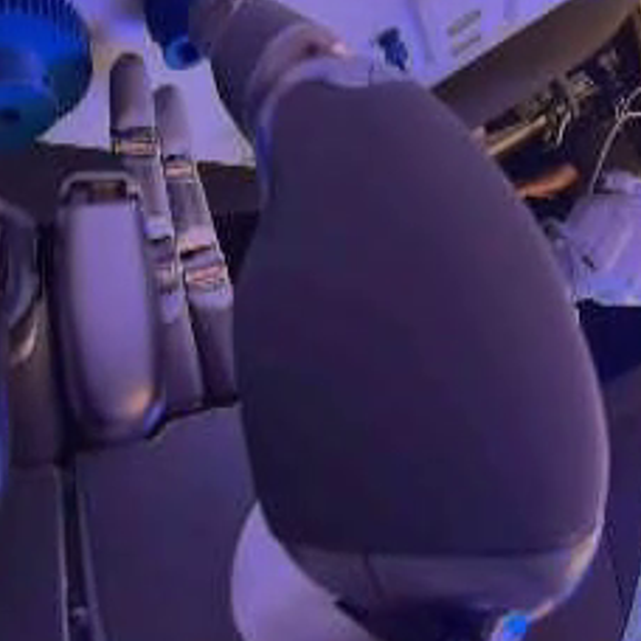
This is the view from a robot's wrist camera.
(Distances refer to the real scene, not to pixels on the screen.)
distance from the point at [80, 119] to the point at [555, 99]: 153 cm
the point at [524, 130] depth value: 136 cm
the point at [527, 35] depth from viewpoint: 28 cm
